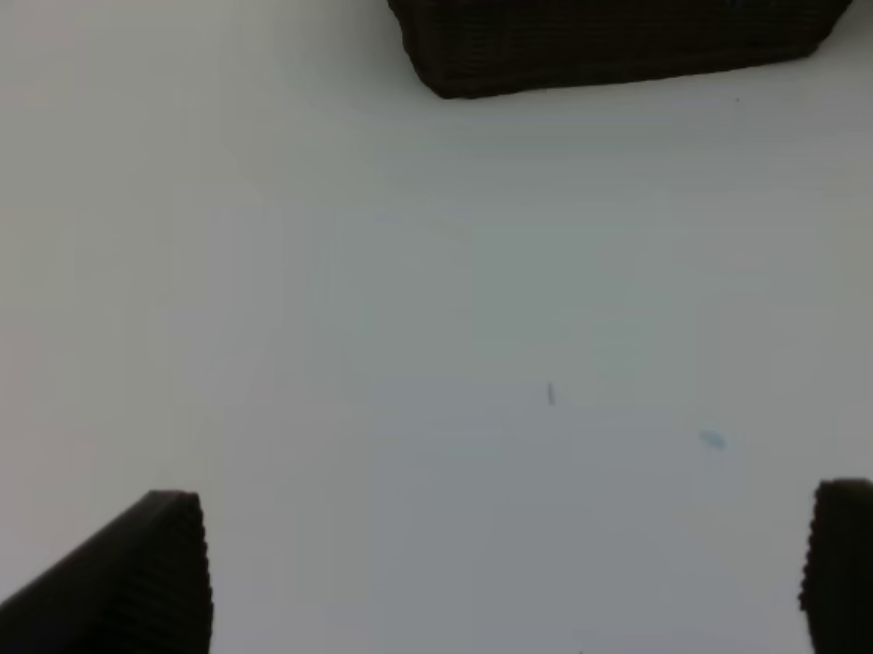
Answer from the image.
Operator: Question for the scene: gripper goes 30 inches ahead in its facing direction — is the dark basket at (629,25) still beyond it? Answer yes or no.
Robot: no
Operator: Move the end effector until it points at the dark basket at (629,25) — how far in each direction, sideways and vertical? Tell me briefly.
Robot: Move 2.6 inches to the right and 0.7 inches up.
